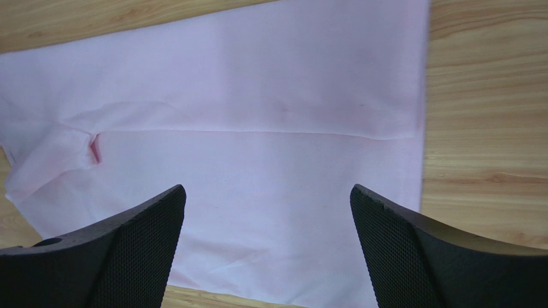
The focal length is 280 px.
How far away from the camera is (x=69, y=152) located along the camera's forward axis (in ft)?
1.262

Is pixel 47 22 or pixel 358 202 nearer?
pixel 358 202

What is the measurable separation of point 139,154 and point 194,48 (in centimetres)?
15.5

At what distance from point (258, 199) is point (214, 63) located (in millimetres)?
153

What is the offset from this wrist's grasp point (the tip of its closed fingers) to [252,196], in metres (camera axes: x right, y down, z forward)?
(-0.020, 0.033, 0.164)

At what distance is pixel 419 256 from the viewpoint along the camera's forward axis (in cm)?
8.1

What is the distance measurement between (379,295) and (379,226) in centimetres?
2.9

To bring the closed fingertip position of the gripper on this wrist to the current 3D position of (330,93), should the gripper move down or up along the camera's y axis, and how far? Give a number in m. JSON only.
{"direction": "up", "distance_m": 0.072}

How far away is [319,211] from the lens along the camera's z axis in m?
0.293

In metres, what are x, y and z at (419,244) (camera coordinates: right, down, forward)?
(0.044, 0.027, 0.080)

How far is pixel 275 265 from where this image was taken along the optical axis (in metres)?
0.335

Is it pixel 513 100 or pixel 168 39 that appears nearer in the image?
pixel 513 100

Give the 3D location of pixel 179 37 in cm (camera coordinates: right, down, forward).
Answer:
(-9.2, -11.8, 27.9)

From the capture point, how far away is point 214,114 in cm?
29.5

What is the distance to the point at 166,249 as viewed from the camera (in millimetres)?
120

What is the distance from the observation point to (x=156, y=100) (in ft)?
1.024

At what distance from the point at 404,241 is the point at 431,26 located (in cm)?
19.5

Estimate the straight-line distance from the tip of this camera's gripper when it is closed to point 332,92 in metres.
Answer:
0.137

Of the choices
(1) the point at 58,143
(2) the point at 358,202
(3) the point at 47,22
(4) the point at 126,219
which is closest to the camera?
(4) the point at 126,219

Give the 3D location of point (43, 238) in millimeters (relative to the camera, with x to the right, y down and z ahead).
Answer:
(-397, 150, 476)

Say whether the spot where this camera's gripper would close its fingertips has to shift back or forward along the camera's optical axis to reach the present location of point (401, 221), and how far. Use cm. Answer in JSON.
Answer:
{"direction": "back", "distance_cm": 5.7}

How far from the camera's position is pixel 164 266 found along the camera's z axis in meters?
0.119

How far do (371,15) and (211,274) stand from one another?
0.357 metres

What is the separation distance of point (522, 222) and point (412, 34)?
0.615 ft

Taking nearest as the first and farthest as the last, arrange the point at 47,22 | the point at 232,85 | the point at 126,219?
the point at 126,219 < the point at 232,85 < the point at 47,22

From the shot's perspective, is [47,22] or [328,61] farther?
[47,22]

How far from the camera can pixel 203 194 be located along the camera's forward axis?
334 millimetres
